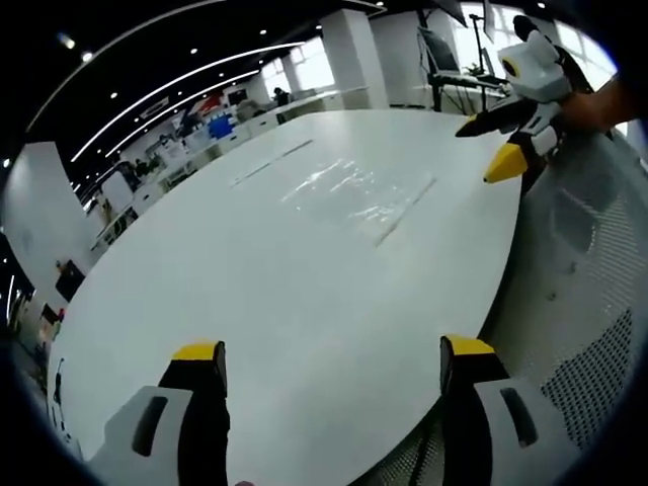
Where along the depth axis is the spot at pixel (411,407), counting from the camera? Use a full sentence.
Looking through the camera, the spot at pixel (411,407) is about 111 mm away.
What's the camera's distance to the spot at pixel (477,319)? Use a full sentence.
From where the picture was taken, the spot at pixel (477,319) is about 141 mm away.
What is the true 3D distance from the spot at pixel (322,99) to the spot at pixel (303,205)? Use a full sentence.
The vector from the spot at pixel (322,99) to the spot at pixel (303,205) has a length of 3195 mm.
Which sits in front relative to the camera, the spot at pixel (305,340) or the spot at pixel (217,238)? Use a full sentence.
The nearer to the camera, of the spot at pixel (305,340) and the spot at pixel (217,238), is the spot at pixel (305,340).
Which lies at the greater depth: the spot at pixel (303,205) or the spot at pixel (322,99)? Use a full sentence.
As for the spot at pixel (303,205) and the spot at pixel (322,99), the farther away is the spot at pixel (322,99).
Compute the norm of the vector from the spot at pixel (217,238) to the spot at pixel (477,319). Use a full sentence.
A straight line from the spot at pixel (217,238) to the spot at pixel (477,319) would be 389 mm long.
